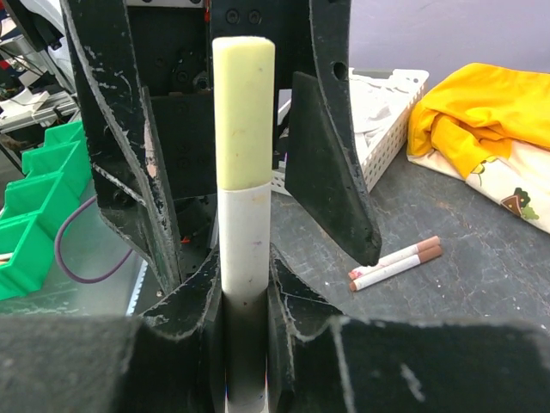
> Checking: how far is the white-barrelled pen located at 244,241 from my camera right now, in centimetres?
8.8 centimetres
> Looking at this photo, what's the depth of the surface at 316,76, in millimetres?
155 millimetres
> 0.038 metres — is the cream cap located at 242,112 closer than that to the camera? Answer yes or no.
no
